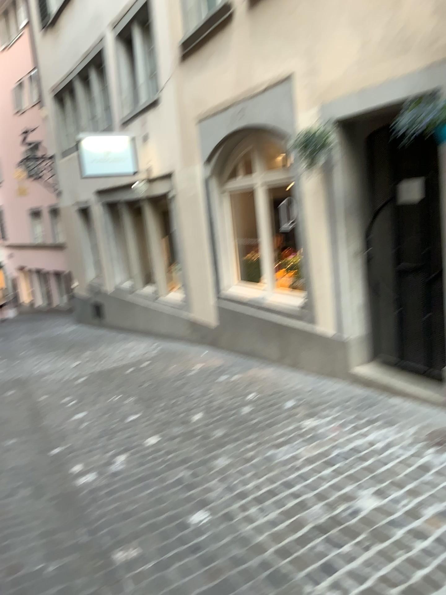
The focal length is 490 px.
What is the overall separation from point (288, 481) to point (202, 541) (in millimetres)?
630

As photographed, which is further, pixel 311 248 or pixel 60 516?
pixel 311 248

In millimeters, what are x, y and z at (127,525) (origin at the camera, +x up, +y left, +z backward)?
(-1231, 516, -2645)

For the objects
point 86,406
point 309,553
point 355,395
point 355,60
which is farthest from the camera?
point 86,406

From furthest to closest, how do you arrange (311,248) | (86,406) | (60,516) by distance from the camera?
(86,406), (311,248), (60,516)

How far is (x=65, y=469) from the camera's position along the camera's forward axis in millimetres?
3451

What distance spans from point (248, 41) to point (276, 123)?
74 centimetres

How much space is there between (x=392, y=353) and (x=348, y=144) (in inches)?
68.8

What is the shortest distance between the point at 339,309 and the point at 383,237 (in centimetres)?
70

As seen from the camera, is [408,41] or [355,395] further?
[355,395]

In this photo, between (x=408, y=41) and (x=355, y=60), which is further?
(x=355, y=60)

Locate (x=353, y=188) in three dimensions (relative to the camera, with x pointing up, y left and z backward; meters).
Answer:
(0.86, -1.04, -3.96)

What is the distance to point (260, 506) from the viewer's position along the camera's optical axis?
2.59m

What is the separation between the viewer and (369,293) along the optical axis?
4.14 m

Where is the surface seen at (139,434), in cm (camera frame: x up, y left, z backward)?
(-109, 66, -388)

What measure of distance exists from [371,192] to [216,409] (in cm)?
217

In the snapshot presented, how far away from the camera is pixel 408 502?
7.88 feet

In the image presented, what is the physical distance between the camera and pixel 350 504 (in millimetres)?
2471

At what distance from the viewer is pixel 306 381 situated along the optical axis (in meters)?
4.47

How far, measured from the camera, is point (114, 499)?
2938 millimetres

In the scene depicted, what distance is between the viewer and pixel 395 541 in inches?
85.0

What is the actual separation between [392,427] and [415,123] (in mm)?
2042

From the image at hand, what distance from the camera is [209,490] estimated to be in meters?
2.85
